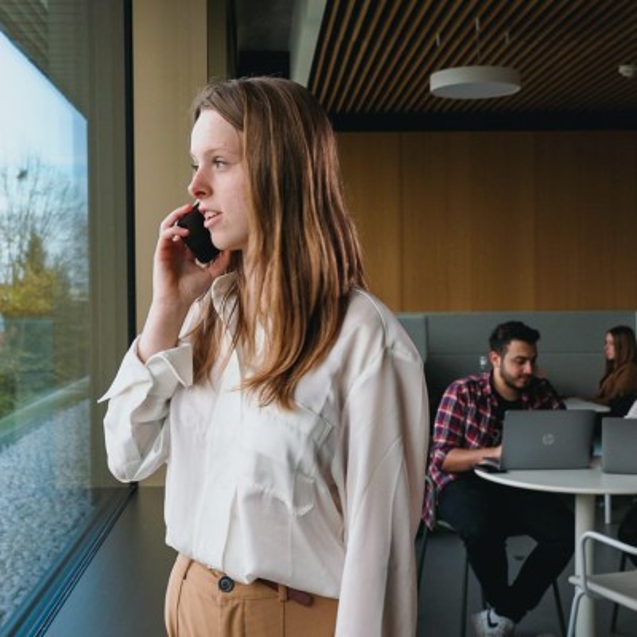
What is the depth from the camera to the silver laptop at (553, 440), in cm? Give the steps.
Opposite edges: (501, 440), (592, 440)
Real span parallel to the image plane ≈ 38.0 cm
Apparent span = 592 - 501 = 91 px
Focal length ≈ 980 px
Distance = focal length · real span / apparent span = 980 · 38.0 / 91 = 409.2 cm
